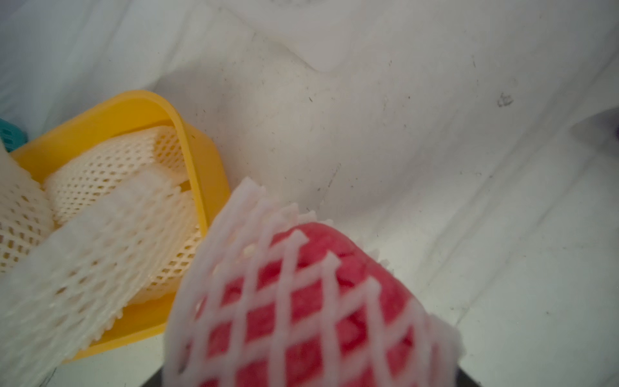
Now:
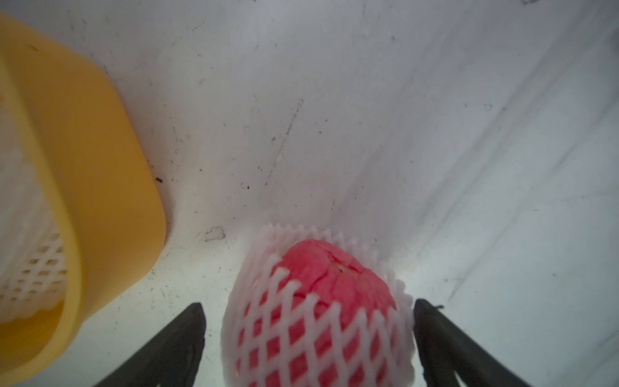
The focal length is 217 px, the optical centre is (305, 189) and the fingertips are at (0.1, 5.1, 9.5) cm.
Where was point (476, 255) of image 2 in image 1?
[476, 289]
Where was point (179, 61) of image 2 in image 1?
[259, 136]
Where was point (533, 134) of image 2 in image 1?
[516, 196]
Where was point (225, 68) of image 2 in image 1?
[289, 141]
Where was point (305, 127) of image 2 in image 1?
[341, 182]
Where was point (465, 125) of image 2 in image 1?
[461, 187]
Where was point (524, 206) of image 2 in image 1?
[514, 251]
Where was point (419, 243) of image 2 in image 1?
[428, 275]
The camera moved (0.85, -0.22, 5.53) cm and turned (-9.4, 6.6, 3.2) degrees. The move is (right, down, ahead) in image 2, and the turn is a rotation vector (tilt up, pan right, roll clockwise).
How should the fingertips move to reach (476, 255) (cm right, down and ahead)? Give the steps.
Same point in image 1: (476, 289)
Lens distortion: small
With the camera's turn undone = (476, 289) rotated by (9.4, -6.6, -3.2) degrees = (435, 235)
Parallax in x = 435 - 476 = -41 px
Pixels from centre = 435 - 305 = 130 px
Depth = (focal length * move right - pixels from centre * move ahead) / parallax = (217 * 0.85 - 130 * 5.53) / (-41) = (184.45 - 718.9) / (-41) = -534.45 / (-41) = 13.0 cm
Right of the camera: about 10.2 cm
Down from the camera: about 3.7 cm
Offset = (right, down, depth) - fingertips = (10.2, 3.7, 13.0) - (0.1, 5.1, 9.5) = (10.1, -1.4, 3.5) cm
Between the fingers? no
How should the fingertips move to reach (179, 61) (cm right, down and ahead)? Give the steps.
Same point in image 1: (259, 136)
Lens distortion: small
With the camera's turn undone = (259, 136) rotated by (9.4, -6.6, -3.2) degrees = (224, 97)
Parallax in x = 224 - 179 = 45 px
Pixels from centre = 224 - 305 = -81 px
Depth = (focal length * move right - pixels from centre * move ahead) / parallax = (217 * 0.85 - (-81) * 5.53) / 45 = (184.45 - (-447.93)) / 45 = 632.38 / 45 = 14.1 cm
Right of the camera: about -8.3 cm
Down from the camera: about -7.8 cm
Offset = (right, down, depth) - fingertips = (-8.3, -7.8, 14.1) - (0.1, 5.1, 9.5) = (-8.4, -12.9, 4.6) cm
Between the fingers? no
